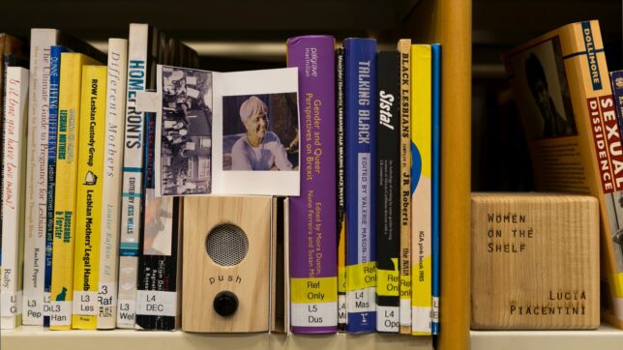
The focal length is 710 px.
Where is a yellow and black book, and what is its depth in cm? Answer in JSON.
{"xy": [67, 189], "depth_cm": 52.3}
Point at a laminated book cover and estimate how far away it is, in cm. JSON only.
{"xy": [313, 189], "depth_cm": 51.6}
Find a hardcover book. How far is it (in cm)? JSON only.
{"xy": [132, 197], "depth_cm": 52.3}
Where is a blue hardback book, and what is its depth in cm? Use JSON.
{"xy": [359, 181], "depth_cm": 52.0}
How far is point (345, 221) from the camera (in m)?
0.522
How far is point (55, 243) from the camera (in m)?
0.523
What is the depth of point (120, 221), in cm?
52.6
